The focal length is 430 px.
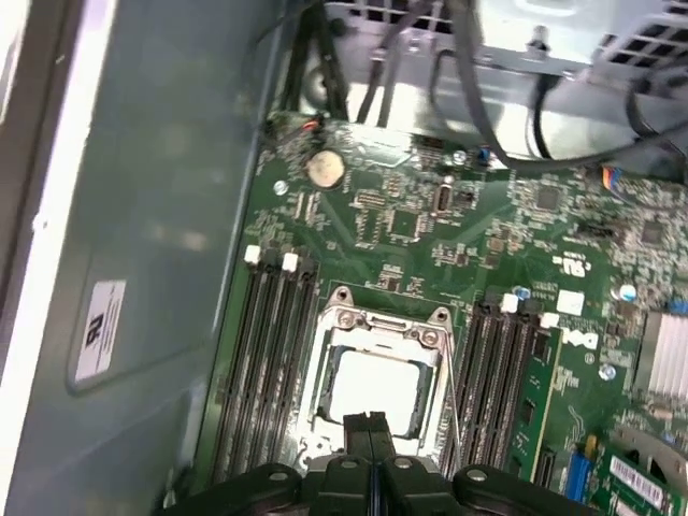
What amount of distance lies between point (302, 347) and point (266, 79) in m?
0.150

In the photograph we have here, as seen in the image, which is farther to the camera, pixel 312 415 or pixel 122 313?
pixel 312 415

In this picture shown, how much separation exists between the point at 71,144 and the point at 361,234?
0.162 meters

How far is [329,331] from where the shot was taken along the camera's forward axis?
0.233 m

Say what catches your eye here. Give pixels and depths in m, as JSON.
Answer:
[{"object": "cpu", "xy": [375, 395], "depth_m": 0.227}]

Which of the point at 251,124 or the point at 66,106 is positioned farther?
the point at 251,124

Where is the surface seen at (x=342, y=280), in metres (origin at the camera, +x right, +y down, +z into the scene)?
(0.000, 0.010, 0.238)

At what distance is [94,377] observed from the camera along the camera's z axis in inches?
5.23

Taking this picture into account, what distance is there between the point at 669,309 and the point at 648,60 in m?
0.135

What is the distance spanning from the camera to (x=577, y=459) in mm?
223

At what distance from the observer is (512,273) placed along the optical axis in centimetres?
23.2

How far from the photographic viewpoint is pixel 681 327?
21.8 centimetres

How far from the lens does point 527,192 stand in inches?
9.18

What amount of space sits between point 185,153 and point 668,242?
0.810ft

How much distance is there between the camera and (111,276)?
131 millimetres

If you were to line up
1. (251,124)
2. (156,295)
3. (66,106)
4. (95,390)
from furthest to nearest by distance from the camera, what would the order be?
(251,124)
(156,295)
(95,390)
(66,106)

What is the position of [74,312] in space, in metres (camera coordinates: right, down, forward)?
(-0.074, 0.014, 0.118)

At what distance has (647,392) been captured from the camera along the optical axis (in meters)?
0.223
